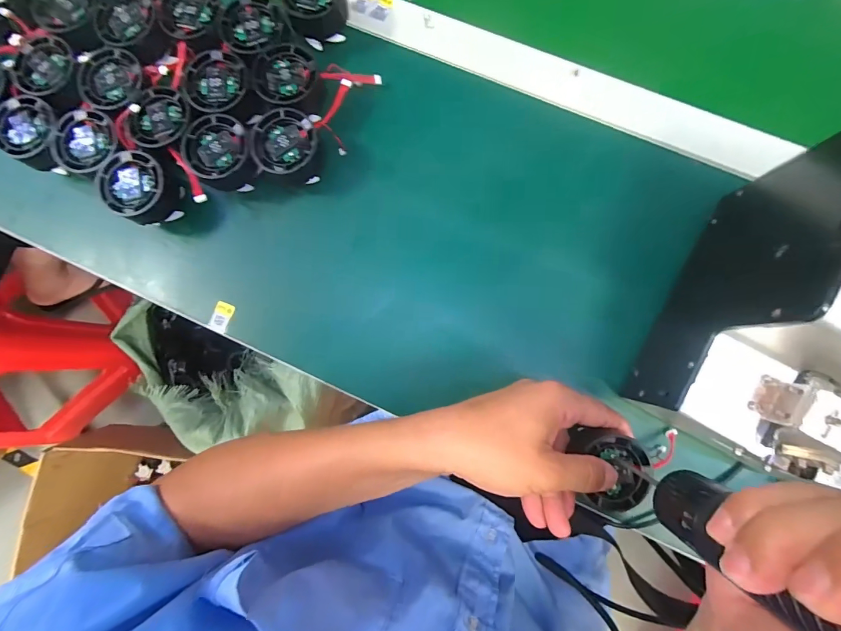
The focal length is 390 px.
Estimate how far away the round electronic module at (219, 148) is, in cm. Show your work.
Endpoints: (179, 152), (250, 152)
Actual span ≈ 5.8 cm
Apparent span = 250 − 179 = 71 px
Depth = focal length × actual span ÷ apparent span = 390 × 5.8 ÷ 71 = 31.9 cm
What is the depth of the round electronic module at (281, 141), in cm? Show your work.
Endpoints: (286, 107), (286, 182)
Actual span ≈ 6.2 cm
Apparent span = 182 − 107 = 75 px
Depth = focal length × actual span ÷ apparent span = 390 × 6.2 ÷ 75 = 32.2 cm
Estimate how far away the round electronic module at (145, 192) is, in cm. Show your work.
Endpoints: (97, 187), (184, 188)
Actual span ≈ 7.3 cm
Apparent span = √((184 − 97)² + (188 − 187)²) = 87 px
Depth = focal length × actual span ÷ apparent span = 390 × 7.3 ÷ 87 = 32.7 cm
